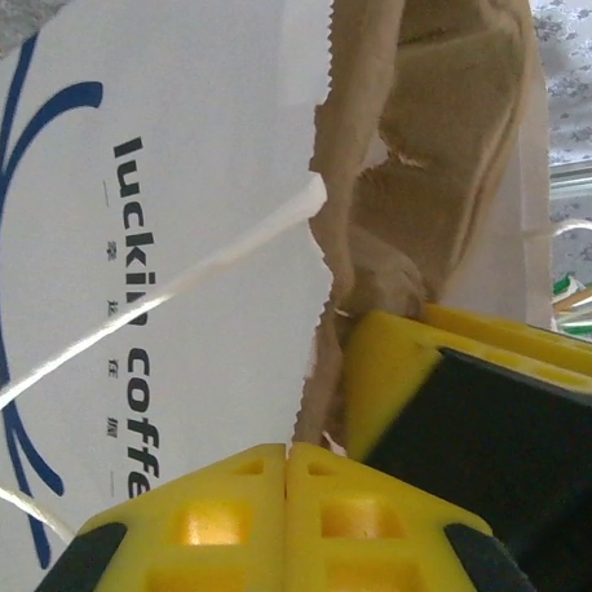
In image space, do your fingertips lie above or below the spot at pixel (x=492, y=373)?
Below
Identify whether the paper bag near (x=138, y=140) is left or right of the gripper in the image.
Left
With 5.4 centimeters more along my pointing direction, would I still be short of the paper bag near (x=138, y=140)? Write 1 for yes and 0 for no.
1
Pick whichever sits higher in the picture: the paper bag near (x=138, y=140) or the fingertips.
The paper bag near (x=138, y=140)
